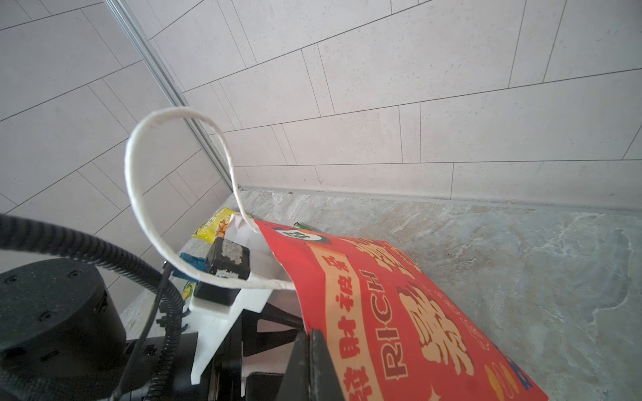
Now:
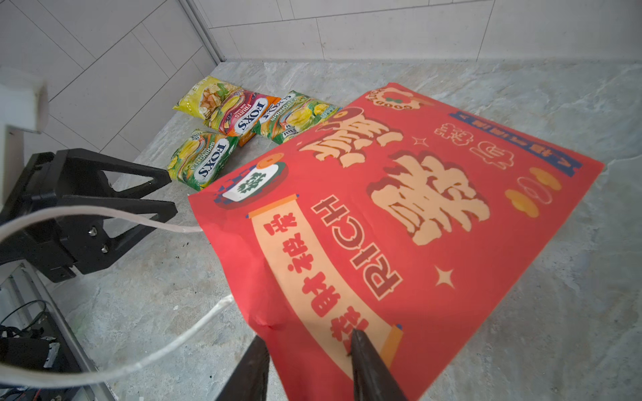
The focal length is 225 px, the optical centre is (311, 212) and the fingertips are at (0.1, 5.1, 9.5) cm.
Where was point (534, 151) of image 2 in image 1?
[501, 353]
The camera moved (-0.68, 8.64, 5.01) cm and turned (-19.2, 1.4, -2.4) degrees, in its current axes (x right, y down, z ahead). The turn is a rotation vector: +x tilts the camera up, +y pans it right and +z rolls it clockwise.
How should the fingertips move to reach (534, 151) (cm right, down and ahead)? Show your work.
Match in image 1: (501, 353)
Lens distortion: small, but non-square pixels can throw off triangulation
Estimated depth ≈ 16.2 cm
Right of the camera ≈ 16.1 cm
Down from the camera ≈ -4.1 cm
Offset = (right, down, depth) - fingertips = (16.1, -4.1, 16.2) - (0.1, 5.1, 9.5) = (16.0, -9.2, 6.7) cm
Would closing now pinch that exact spot? no
